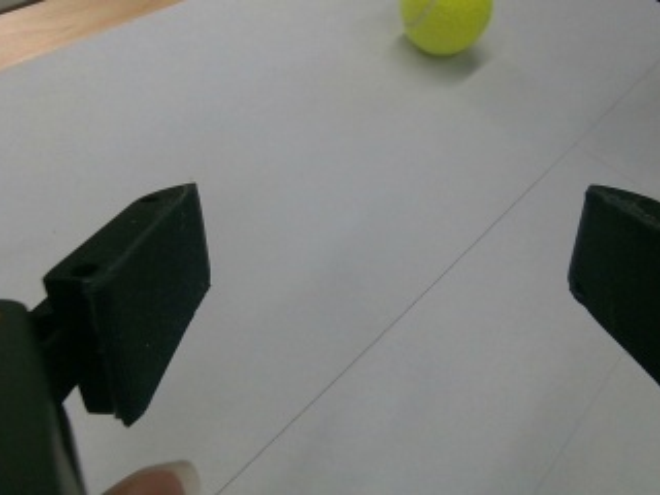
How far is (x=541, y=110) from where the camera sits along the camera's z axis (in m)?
0.314

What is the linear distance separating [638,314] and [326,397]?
0.467 ft

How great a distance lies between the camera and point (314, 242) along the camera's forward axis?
24.1cm

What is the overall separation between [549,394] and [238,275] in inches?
6.31

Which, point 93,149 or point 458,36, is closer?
point 93,149

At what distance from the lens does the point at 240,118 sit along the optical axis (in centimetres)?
29.1

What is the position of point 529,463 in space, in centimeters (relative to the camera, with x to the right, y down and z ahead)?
(8.5, 9.2, 18.5)

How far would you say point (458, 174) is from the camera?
275mm

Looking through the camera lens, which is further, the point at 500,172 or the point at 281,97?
the point at 281,97

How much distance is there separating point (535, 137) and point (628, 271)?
0.247 m

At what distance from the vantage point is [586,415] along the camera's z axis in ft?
0.646

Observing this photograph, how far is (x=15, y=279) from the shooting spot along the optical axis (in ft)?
0.731

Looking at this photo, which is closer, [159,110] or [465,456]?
[465,456]

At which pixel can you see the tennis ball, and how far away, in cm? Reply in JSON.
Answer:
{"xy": [446, 21], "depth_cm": 29.8}

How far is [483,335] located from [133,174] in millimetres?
212

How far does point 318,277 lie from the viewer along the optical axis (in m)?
0.229

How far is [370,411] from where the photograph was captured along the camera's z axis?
19.4cm

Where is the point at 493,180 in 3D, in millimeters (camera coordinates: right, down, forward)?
(103, -42, 273)
